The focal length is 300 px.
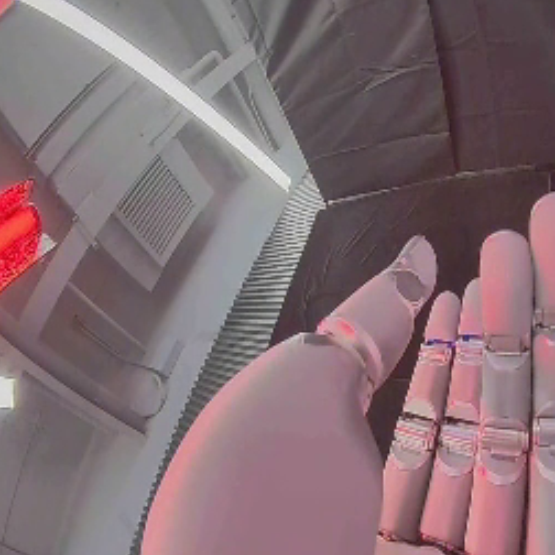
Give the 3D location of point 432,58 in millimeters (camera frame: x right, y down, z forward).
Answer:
(527, -706, 958)

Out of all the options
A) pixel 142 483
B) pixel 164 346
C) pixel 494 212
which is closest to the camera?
pixel 494 212

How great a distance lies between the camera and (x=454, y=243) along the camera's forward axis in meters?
0.920

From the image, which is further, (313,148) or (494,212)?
(313,148)

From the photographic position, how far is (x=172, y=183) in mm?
1925

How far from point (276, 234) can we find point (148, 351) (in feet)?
3.096

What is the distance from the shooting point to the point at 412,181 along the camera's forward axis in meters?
1.278

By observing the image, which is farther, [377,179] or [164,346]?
[164,346]

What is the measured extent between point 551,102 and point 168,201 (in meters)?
2.024

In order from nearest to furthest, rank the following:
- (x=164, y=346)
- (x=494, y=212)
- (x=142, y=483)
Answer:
(x=494, y=212) → (x=142, y=483) → (x=164, y=346)

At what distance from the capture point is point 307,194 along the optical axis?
5.884ft

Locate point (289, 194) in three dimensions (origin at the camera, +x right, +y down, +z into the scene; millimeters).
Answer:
(67, -427, 1945)

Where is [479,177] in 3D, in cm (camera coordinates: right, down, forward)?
(80.6, -38.4, 105.2)

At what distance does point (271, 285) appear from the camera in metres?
1.427

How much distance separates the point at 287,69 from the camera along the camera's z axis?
4.313 feet

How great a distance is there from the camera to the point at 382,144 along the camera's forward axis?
127.1cm

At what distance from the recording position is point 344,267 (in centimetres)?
117.8

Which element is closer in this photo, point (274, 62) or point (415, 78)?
point (415, 78)

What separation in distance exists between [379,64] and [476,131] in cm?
44.6

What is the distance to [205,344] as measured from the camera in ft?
4.976

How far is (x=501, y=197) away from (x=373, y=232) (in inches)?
20.91

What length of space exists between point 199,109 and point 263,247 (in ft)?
2.272

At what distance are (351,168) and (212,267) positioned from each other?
945mm
